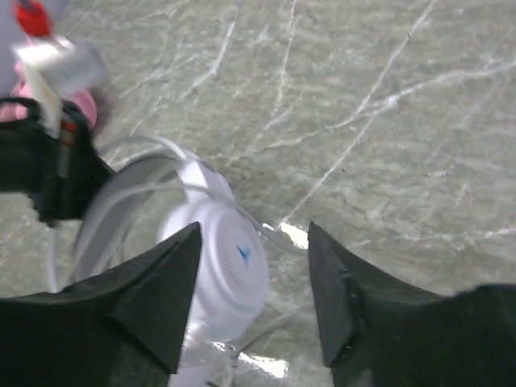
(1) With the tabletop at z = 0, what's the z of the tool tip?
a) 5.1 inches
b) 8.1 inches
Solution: b) 8.1 inches
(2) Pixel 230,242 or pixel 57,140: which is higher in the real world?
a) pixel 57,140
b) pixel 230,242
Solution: a) pixel 57,140
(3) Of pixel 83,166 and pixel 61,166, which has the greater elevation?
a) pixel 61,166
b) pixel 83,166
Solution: a) pixel 61,166
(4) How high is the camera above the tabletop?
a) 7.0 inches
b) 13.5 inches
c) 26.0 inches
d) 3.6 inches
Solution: b) 13.5 inches
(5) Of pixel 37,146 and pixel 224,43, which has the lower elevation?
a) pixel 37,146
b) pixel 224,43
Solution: b) pixel 224,43
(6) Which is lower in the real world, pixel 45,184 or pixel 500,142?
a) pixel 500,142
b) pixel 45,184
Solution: a) pixel 500,142
